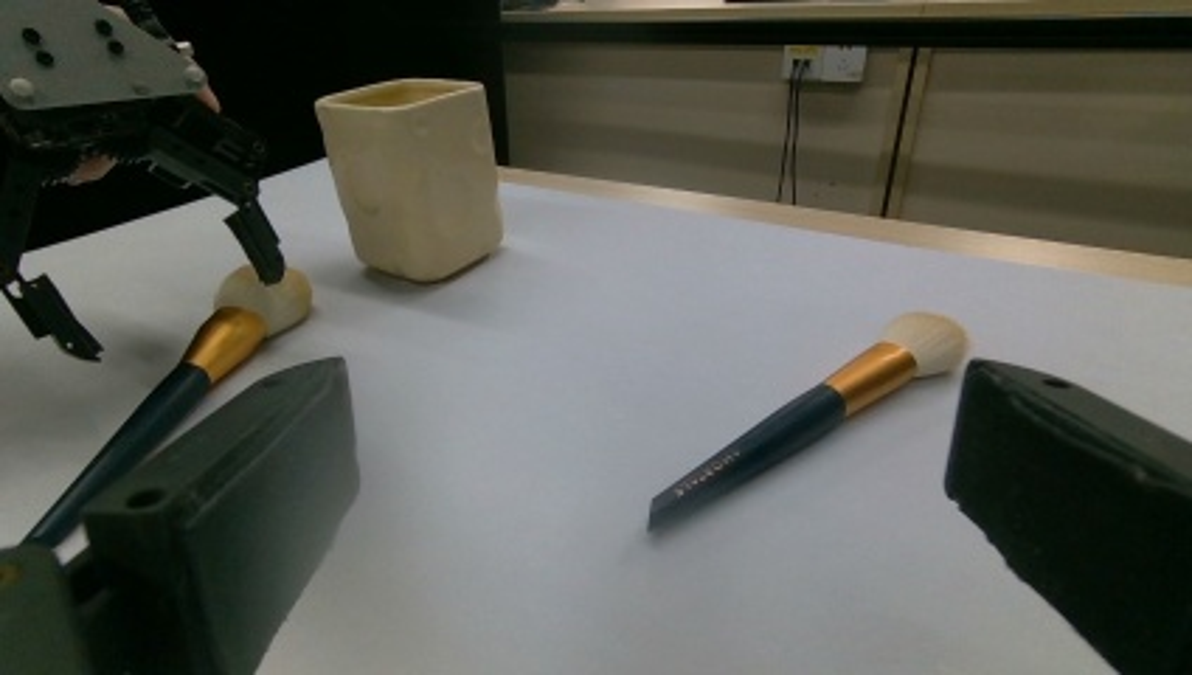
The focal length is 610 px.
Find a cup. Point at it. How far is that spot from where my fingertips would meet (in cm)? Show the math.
Where the fingertips would meet: pixel (642, 372), depth ≈ 11.2 cm
Cup: pixel (414, 175), depth ≈ 34.4 cm
Ahead = object depth - fingertip depth = 34.4 - 11.2 = 23.2 cm
Right of the fingertips ≈ -11.0 cm
Down from the fingertips ≈ -9.7 cm
Straight-line distance = sqrt(ahead^2 + right^2 + down^2) = sqrt(23.2^2 + (-11.0)^2 + (-9.7)^2) = 27.4 cm
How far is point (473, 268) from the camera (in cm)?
40.2
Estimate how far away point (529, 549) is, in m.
0.21
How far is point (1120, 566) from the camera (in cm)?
6.4
